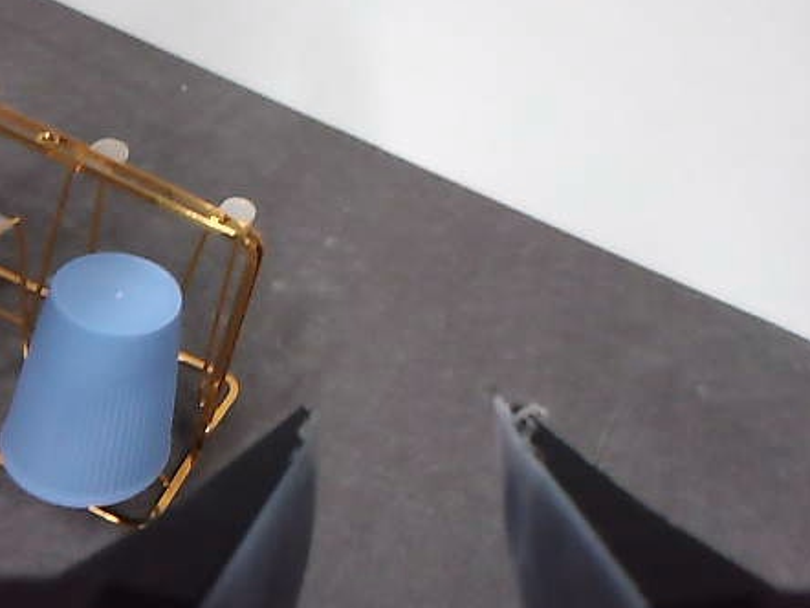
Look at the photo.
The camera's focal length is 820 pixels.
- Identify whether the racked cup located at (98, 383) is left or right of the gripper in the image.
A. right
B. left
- B
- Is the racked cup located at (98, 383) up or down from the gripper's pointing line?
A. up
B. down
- B
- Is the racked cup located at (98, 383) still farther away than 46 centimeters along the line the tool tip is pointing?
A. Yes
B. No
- B
